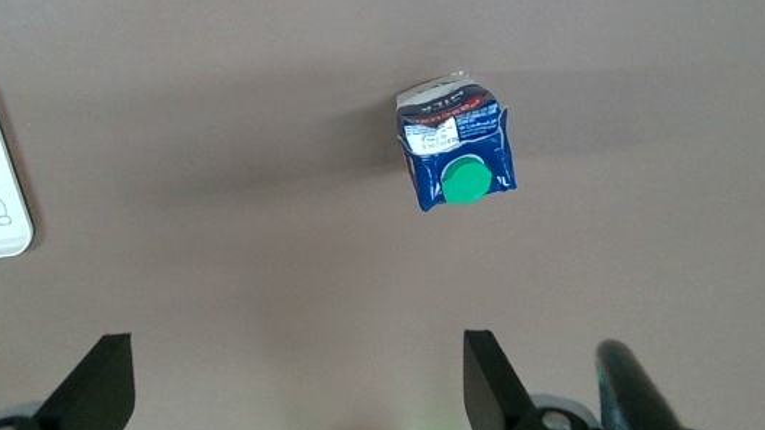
> the green cap at pixel <465, 178> broader than 20 mm
Answer in JSON.
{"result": true}
> camera to the green cap at pixel <465, 178> distance pls
Answer in millimeters. Answer in JSON.
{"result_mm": 377}
